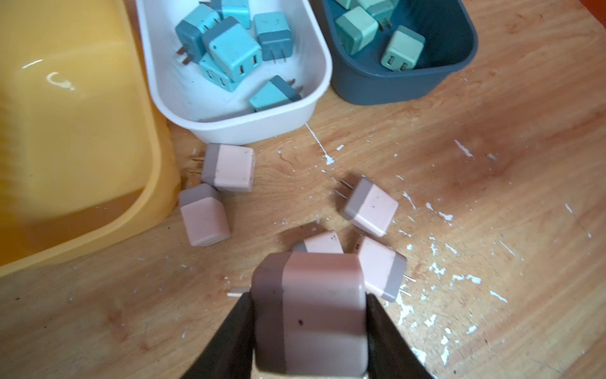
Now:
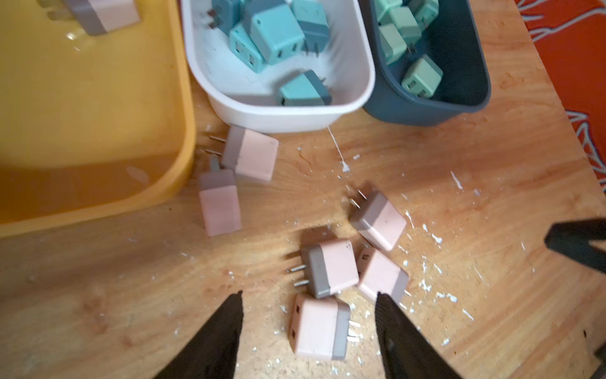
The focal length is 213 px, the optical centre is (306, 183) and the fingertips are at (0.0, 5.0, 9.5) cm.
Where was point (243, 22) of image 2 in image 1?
[208, 51]
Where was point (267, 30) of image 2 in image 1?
[223, 52]
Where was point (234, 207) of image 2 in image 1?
[211, 217]
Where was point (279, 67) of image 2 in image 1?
[250, 80]
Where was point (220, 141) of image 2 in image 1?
[201, 160]
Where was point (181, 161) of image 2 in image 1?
[149, 185]
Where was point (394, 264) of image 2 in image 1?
[387, 250]
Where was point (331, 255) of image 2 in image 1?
[316, 249]
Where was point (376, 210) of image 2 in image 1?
[361, 196]
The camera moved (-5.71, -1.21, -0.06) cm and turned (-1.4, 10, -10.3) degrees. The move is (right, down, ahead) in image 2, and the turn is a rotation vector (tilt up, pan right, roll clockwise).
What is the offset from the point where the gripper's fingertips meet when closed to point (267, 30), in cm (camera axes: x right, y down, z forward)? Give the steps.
Same point in image 1: (223, 52)
Lens distortion: small
Without the rotation = (223, 52) rotated by (1.4, -10, 10.3) degrees = (204, 16)
Shift in x = 204 - 267 = -63 px
Pixels from centre = 204 - 306 = -102 px
Depth = (focal length * move right - pixels from centre * move ahead) / shift = (213 * (-5.71) - (-102) * (-0.06)) / (-63) = (-1216.23 - 6.12) / (-63) = -1222.35 / (-63) = 19.4 cm
Right of the camera ~ -3.5 cm
Down from the camera ~ -13.0 cm
Offset = (right, down, depth) - fingertips = (-3.5, -13.0, 19.4) - (0.0, 5.0, 9.5) = (-3.5, -18.0, 9.9) cm
If I closed now, would that point be between the fingertips? no
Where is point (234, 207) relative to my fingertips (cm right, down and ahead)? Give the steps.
Same point in image 1: (211, 217)
Lens distortion: small
Without the rotation = (211, 217) rotated by (1.4, -10, 10.3) degrees = (158, 192)
Shift in x = 158 - 234 = -76 px
Pixels from centre = 158 - 306 = -148 px
Depth = (focal length * move right - pixels from centre * move ahead) / shift = (213 * (-5.71) - (-148) * (-0.06)) / (-76) = (-1216.23 - 8.88) / (-76) = -1225.11 / (-76) = 16.1 cm
Right of the camera = (x - centre x) * depth / focal length = (234 - 306) * 16.1 / 213 = -5.4 cm
Down from the camera = (y - centre y) * depth / focal length = (207 - 183) * 16.1 / 213 = 1.8 cm
Offset = (right, down, depth) - fingertips = (-5.4, 1.8, 16.1) - (0.0, 5.0, 9.5) = (-5.4, -3.2, 6.6) cm
If I closed now, would that point be between the fingertips? no
